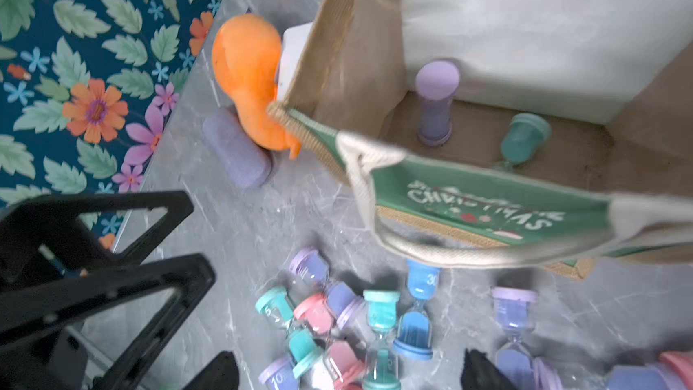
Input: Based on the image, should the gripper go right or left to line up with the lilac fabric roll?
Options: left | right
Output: left
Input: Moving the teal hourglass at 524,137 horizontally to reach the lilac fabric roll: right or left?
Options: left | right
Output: left
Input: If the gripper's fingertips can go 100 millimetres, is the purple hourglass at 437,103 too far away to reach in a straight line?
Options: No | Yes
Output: Yes
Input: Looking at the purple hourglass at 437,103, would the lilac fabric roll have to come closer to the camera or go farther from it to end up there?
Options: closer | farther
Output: closer
